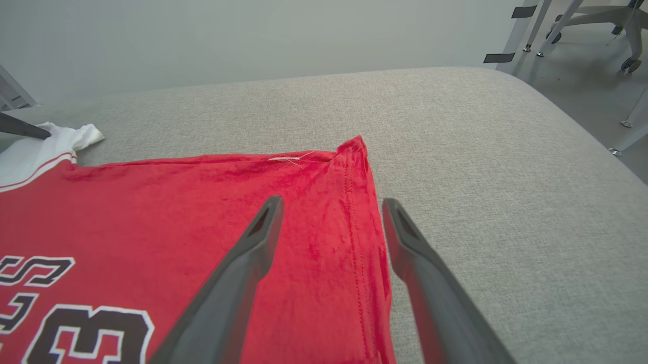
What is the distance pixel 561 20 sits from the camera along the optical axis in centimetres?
122.4

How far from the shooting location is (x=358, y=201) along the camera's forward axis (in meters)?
0.20

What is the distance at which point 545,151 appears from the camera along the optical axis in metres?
0.24

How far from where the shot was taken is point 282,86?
34.9cm

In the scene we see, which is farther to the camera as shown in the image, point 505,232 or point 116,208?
point 116,208

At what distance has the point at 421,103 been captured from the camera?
0.29 m

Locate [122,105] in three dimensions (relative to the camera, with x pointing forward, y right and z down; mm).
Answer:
(332, -275, -104)

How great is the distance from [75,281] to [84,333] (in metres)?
0.04

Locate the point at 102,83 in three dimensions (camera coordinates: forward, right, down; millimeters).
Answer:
(591, -547, -243)

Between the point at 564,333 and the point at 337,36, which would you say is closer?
the point at 564,333

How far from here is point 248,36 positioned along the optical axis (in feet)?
1.69

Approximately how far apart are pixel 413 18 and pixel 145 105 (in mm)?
504

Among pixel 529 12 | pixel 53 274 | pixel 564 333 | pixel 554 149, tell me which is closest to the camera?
pixel 564 333

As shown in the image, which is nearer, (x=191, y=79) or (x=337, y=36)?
(x=337, y=36)

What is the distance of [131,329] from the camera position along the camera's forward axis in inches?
5.72

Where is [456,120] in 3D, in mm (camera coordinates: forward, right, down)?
(270, 146, -67)

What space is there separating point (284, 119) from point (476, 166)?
0.653ft

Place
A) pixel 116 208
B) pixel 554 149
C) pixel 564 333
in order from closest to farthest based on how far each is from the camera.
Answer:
pixel 564 333
pixel 116 208
pixel 554 149

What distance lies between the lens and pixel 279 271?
16.4 centimetres

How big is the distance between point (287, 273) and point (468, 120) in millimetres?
247

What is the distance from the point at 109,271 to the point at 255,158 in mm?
134

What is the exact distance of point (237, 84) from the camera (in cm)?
36.7

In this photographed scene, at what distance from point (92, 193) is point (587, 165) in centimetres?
45.9
